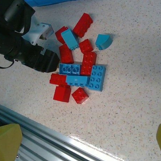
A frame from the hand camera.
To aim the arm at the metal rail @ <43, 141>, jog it 12.6 cm left and 26.2 cm down.
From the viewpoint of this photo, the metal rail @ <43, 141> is 39.4 cm away.
